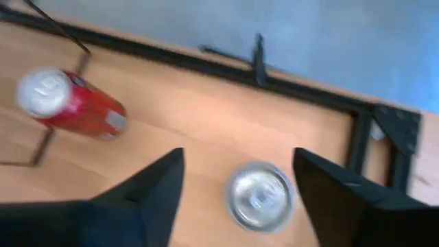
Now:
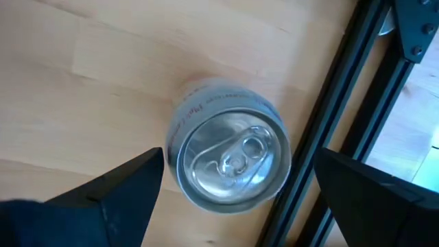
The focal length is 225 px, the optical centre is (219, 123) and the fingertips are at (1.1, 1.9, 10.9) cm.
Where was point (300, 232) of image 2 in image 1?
out of view
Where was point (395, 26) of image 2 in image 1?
[384, 132]
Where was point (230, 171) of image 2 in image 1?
[258, 204]
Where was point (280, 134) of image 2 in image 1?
[282, 180]
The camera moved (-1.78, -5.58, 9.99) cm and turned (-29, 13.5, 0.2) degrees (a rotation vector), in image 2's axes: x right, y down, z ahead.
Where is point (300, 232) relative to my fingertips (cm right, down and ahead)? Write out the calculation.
Match in image 1: out of view, so can't triangulate
Depth by eye ≈ 27.0 cm
Right of the camera = (x - centre x) * depth / focal length = (300 - 219) * 27.0 / 225 = 9.7 cm
Down from the camera = (y - centre y) * depth / focal length = (232 - 123) * 27.0 / 225 = 13.1 cm
Offset = (right, down, depth) - fingertips = (9.7, 13.1, 27.0) - (1.1, 1.9, 10.9) = (8.6, 11.2, 16.1) cm
Between the fingers? no
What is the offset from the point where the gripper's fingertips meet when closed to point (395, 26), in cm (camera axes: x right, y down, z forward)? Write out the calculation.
Match in image 1: (384, 132)
Lens distortion: small
Without the rotation = (384, 132) rotated by (29, -13.5, -0.2) degrees = (325, 16)
Disparity in x = 325 - 395 = -70 px
Pixels from centre = 325 - 219 = 106 px
Depth = (focal length * move right - pixels from centre * move ahead) / disparity = (225 * (-1.78) - 106 * 9.99) / (-70) = (-400.5 - 1058.94) / (-70) = -1459.44 / (-70) = 20.8 cm
Right of the camera ≈ 16.5 cm
Down from the camera ≈ -9.2 cm
Offset = (right, down, depth) - fingertips = (16.5, -9.2, 20.8) - (1.1, 1.9, 10.9) = (15.4, -11.1, 9.9) cm
Between the fingers? no
